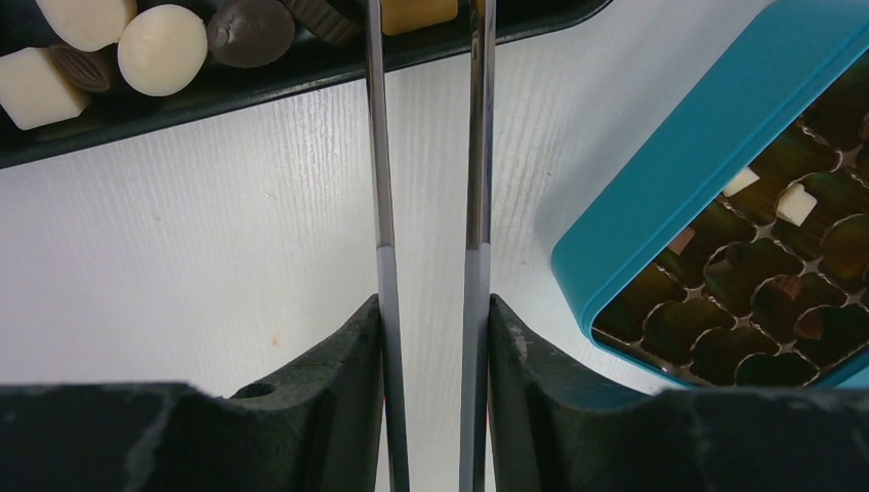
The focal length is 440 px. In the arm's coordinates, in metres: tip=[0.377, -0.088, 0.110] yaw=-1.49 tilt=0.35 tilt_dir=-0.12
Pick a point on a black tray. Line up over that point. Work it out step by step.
Black tray: pixel (315, 67)
Where the gripper would land: (423, 186)
Gap right in the image ≈ -0.043 m
Gap up in the image ≈ 0.065 m
Image right, in the arm's axes = (cos(yaw), sin(yaw)) = (cos(-1.49), sin(-1.49)) = (0.081, -0.997)
Image up, in the arm's axes = (-sin(yaw), cos(yaw)) = (0.997, 0.081)
Move = gap right * image right + gap up * image up = -0.043 * (0.081, -0.997) + 0.065 * (0.997, 0.081) = (0.061, 0.048) m
Target = tip + move = (0.377, -0.088) + (0.061, 0.048) = (0.438, -0.040) m
Length of the move = sqrt(0.061^2 + 0.048^2) = 0.078 m
Lined up before the move (within 0.02 m)? 0.078 >= 0.02, so no
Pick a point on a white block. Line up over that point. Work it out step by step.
White block: pixel (40, 99)
Where the gripper would land: (423, 186)
Gap right in the image ≈ -0.156 m
Gap up in the image ≈ 0.054 m
Image right, in the arm's axes = (cos(yaw), sin(yaw)) = (cos(-1.49), sin(-1.49)) = (0.081, -0.997)
Image up, in the arm's axes = (-sin(yaw), cos(yaw)) = (0.997, 0.081)
Move = gap right * image right + gap up * image up = -0.156 * (0.081, -0.997) + 0.054 * (0.997, 0.081) = (0.041, 0.160) m
Target = tip + move = (0.377, -0.088) + (0.041, 0.160) = (0.418, 0.072) m
Length of the move = sqrt(0.041^2 + 0.160^2) = 0.165 m
Lined up before the move (within 0.02 m)? 0.165 >= 0.02, so no
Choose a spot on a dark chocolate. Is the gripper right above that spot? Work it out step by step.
Dark chocolate: pixel (88, 71)
Where the gripper would land: (423, 186)
Gap right in the image ≈ -0.134 m
Gap up in the image ≈ 0.064 m
Image right, in the arm's axes = (cos(yaw), sin(yaw)) = (cos(-1.49), sin(-1.49)) = (0.081, -0.997)
Image up, in the arm's axes = (-sin(yaw), cos(yaw)) = (0.997, 0.081)
Move = gap right * image right + gap up * image up = -0.134 * (0.081, -0.997) + 0.064 * (0.997, 0.081) = (0.053, 0.139) m
Target = tip + move = (0.377, -0.088) + (0.053, 0.139) = (0.430, 0.051) m
Length of the move = sqrt(0.053^2 + 0.139^2) = 0.149 m
Lined up (within 0.02 m)? 0.149 >= 0.02, so no
